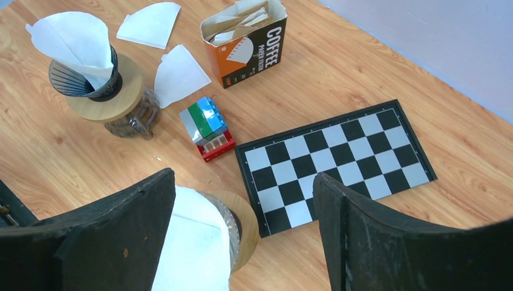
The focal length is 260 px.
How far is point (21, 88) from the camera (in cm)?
52.3
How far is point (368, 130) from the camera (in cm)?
46.4
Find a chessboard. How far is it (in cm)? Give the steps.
Location: (360, 147)
Edges: (247, 192), (417, 139)
Size in the image = √((417 - 247)² + (192 - 139)²) = 178 px
Real size ≈ 31.6 cm
Depth = focal length · real size / size in the image = 260 · 31.6 / 178 = 46.2 cm
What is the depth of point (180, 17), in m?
0.58
